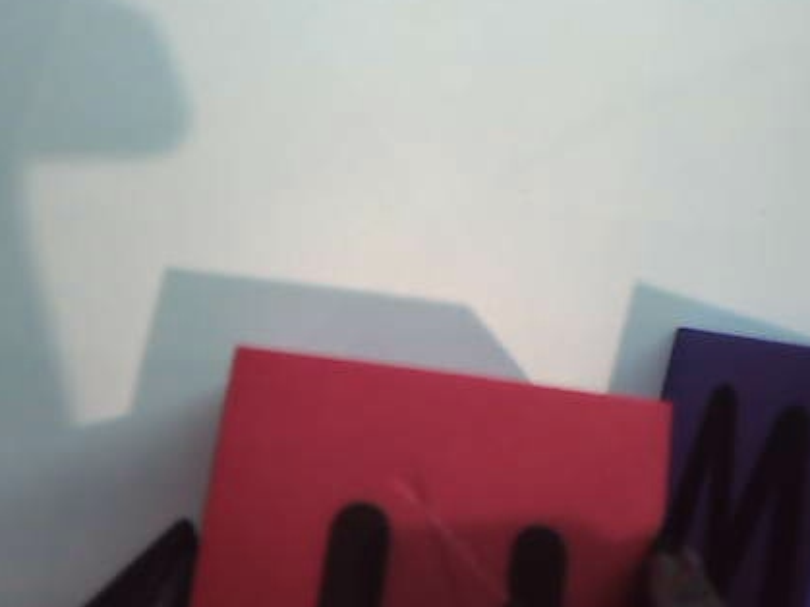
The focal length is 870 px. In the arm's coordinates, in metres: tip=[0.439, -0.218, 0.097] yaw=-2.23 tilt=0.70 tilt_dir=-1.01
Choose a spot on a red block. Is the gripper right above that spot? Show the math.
Red block: pixel (493, 505)
Going straight down, the gripper lands at: (409, 548)
Error right in the picture ~ 0.009 m
Error up in the picture ~ 0.005 m
Picture right, in the arm's axes = (cos(yaw), sin(yaw)) = (cos(-2.23), sin(-2.23)) = (-0.612, -0.790)
Picture up, in the arm's axes = (-sin(yaw), cos(yaw)) = (0.790, -0.612)
Move = error right * picture right + error up * picture up = 0.009 * (-0.612, -0.790) + 0.005 * (0.790, -0.612) = (-0.002, -0.010) m
New position = tip + move = (0.439, -0.218) + (-0.002, -0.010) = (0.437, -0.228) m
Length of the move = sqrt((-0.002)**2 + (-0.010)**2) = 0.010 m
Lined up (within 0.02 m)? 0.010 < 0.02, so yes
